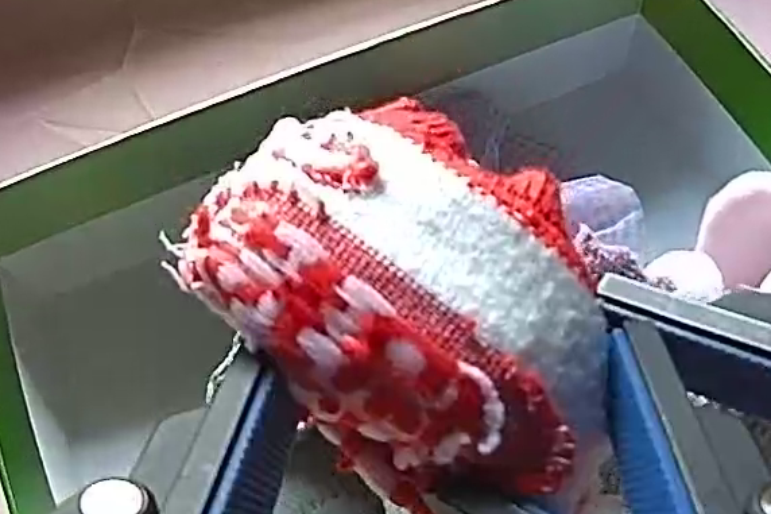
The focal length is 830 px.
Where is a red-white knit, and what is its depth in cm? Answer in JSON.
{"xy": [417, 292], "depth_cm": 10.4}
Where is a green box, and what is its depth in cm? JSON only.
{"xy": [611, 66], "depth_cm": 34.7}
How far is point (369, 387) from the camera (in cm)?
10.3
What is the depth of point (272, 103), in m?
0.262
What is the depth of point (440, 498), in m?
0.107
